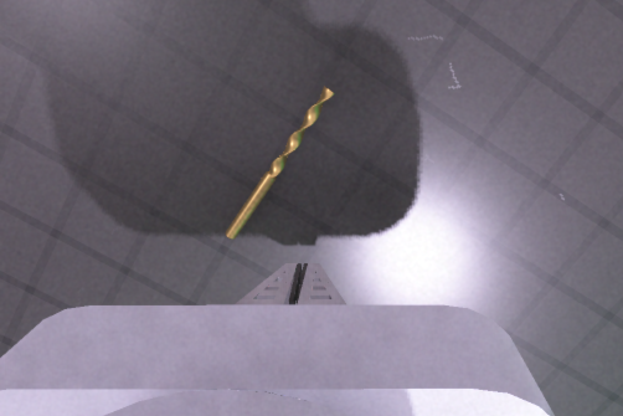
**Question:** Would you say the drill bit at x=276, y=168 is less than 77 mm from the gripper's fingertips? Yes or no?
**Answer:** Yes

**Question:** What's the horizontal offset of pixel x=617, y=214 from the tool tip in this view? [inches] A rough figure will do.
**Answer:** 5 in to the right

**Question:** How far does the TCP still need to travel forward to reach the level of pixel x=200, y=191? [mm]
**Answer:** ~13 mm

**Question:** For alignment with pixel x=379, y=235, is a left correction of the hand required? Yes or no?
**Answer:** No

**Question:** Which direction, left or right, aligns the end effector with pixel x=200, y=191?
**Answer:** Left

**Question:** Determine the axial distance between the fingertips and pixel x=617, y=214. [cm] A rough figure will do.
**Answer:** ~1 cm

